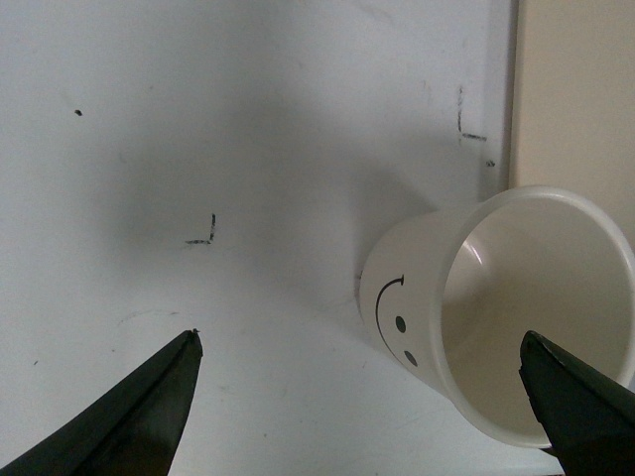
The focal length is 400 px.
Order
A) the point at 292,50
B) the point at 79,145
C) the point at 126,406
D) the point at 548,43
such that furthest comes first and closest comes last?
the point at 548,43
the point at 292,50
the point at 79,145
the point at 126,406

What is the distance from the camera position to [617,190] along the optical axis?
257mm

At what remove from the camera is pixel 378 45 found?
21.8cm

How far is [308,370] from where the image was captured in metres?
0.20

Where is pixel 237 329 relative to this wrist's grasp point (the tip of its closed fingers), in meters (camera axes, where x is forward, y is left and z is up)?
(0.094, 0.048, -0.021)

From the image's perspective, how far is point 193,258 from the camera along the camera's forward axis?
19.2 centimetres

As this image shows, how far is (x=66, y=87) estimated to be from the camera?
181 mm

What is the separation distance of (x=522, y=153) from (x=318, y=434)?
0.20 meters

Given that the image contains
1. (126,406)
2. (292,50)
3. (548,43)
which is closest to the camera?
(126,406)

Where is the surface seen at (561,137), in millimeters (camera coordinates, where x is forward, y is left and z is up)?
(246, -153, 67)

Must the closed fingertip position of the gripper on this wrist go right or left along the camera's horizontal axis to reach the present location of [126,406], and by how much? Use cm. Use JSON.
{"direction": "left", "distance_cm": 4.3}

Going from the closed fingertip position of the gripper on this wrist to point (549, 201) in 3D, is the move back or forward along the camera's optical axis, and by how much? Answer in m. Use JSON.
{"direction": "forward", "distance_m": 0.043}

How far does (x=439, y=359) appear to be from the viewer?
130 mm

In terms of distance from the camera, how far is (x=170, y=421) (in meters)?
0.08

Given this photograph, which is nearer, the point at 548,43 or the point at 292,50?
the point at 292,50

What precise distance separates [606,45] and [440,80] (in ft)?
0.41

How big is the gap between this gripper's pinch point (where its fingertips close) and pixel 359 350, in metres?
0.12

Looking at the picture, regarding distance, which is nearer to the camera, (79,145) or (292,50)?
(79,145)

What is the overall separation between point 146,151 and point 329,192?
93 millimetres

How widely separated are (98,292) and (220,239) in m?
0.06

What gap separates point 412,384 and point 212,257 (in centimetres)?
12.7

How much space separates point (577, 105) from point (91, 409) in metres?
0.30

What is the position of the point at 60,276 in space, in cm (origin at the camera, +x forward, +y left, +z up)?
(17.8, 11.6, -1.5)

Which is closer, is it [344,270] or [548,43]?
[344,270]

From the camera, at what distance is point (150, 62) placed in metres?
0.19

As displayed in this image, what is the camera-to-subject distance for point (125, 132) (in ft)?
0.61

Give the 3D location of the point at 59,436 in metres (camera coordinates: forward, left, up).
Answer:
(0.065, 0.043, -0.032)
